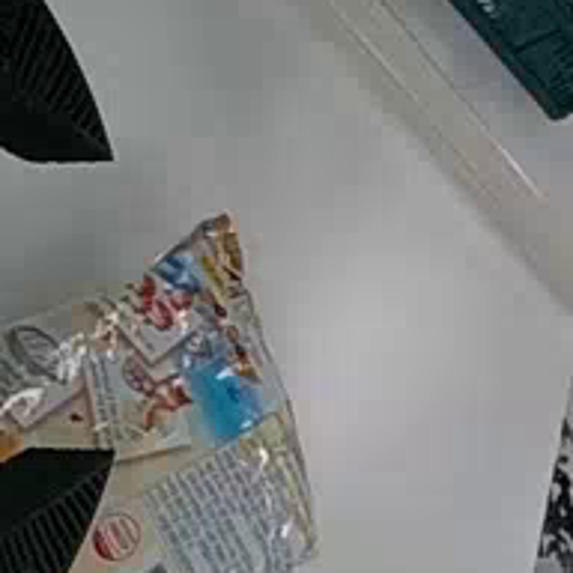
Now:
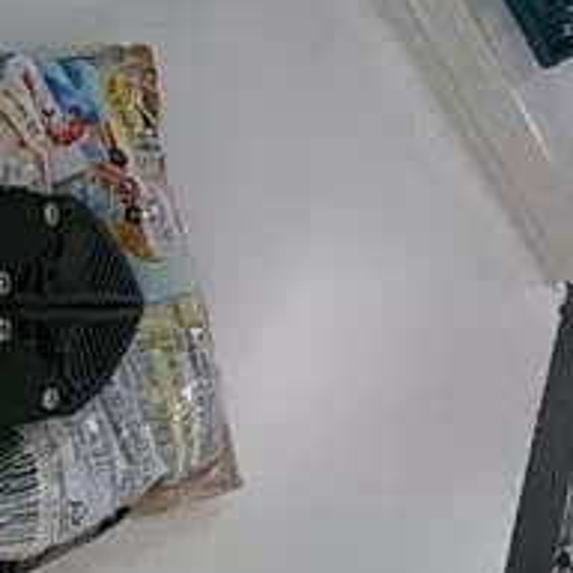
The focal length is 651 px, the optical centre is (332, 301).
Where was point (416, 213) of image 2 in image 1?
[438, 275]
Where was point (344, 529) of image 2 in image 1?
[392, 531]
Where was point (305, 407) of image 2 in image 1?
[355, 441]
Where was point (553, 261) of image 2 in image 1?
[567, 293]
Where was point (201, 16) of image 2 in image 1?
[259, 165]
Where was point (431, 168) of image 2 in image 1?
[449, 236]
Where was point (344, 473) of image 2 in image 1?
[389, 488]
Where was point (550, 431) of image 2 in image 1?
out of view
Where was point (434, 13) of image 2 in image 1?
[441, 114]
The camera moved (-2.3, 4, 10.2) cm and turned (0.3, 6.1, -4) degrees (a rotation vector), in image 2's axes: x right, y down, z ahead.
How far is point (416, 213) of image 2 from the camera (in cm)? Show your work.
Match in image 1: (438, 275)
Lens distortion: small
Without the rotation = (438, 275) rotated by (-0.3, -6.1, 4) degrees = (369, 284)
Parallax in y = 284 - 213 = 71 px
Pixels from centre = 284 - 301 = -17 px
Depth = (focal length * move down - pixels from centre * move ahead) / parallax = (651 * 4 - (-17) * 10.2) / 71 = (2604 - (-173.4)) / 71 = 2777.4 / 71 = 39.1 cm
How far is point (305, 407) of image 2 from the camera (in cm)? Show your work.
Match in image 1: (355, 441)
Lens distortion: small
Without the rotation = (355, 441) rotated by (-0.3, -6.1, 4) degrees = (276, 444)
Parallax in y = 444 - 407 = 37 px
Pixels from centre = 444 - 301 = 143 px
Depth = (focal length * move down - pixels from centre * move ahead) / parallax = (651 * 4 - 143 * 10.2) / 37 = (2604 - 1458.6) / 37 = 1145.4 / 37 = 31.0 cm
